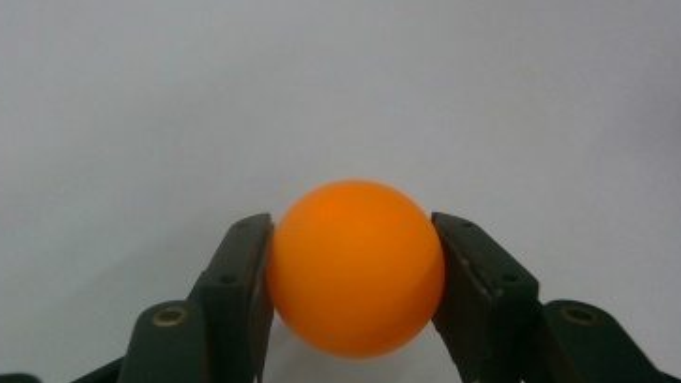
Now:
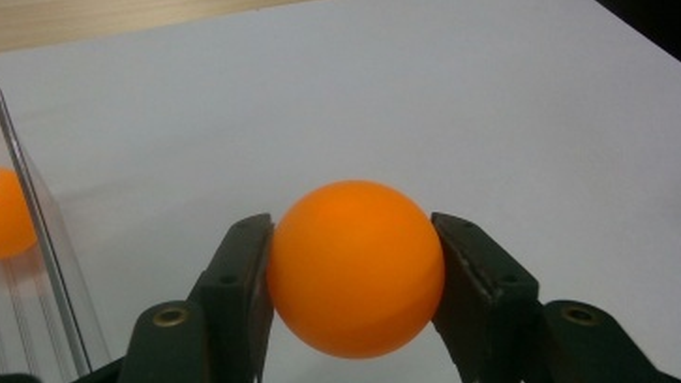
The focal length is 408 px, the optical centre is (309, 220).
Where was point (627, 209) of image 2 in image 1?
[576, 150]
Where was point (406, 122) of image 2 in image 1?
[222, 75]
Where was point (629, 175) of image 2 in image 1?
[574, 97]
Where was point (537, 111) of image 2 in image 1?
[436, 24]
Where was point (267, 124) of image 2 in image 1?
out of view
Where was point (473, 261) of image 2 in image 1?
on the gripper
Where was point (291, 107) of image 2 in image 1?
[13, 84]
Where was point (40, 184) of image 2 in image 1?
out of view
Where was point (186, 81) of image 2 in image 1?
out of view
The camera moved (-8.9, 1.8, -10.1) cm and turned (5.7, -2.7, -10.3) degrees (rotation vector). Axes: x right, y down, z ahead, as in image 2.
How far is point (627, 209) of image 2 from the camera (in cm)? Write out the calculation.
In image 1: (576, 150)
Lens distortion: small
With the camera's turn undone = (576, 150) rotated by (-5.7, 2.7, 10.3) degrees = (607, 241)
Parallax in y = 241 - 209 = 32 px
Pixels from centre = 241 - 220 = 21 px
Depth = (focal length * move down - pixels from centre * move ahead) / parallax = (408 * 1.8 - 21 * (-10.1)) / 32 = (734.4 - (-212.1)) / 32 = 946.5 / 32 = 29.6 cm
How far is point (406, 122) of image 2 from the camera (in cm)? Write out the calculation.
In image 1: (222, 75)
Lens distortion: small
With the camera's turn undone = (222, 75) rotated by (-5.7, 2.7, 10.3) degrees = (267, 109)
Parallax in x = 267 - 406 = -139 px
Pixels from centre = 267 - 309 = -42 px
Depth = (focal length * move right - pixels from centre * move ahead) / parallax = (408 * (-8.9) - (-42) * (-10.1)) / (-139) = (-3631.2 - 424.2) / (-139) = -4055.4 / (-139) = 29.2 cm
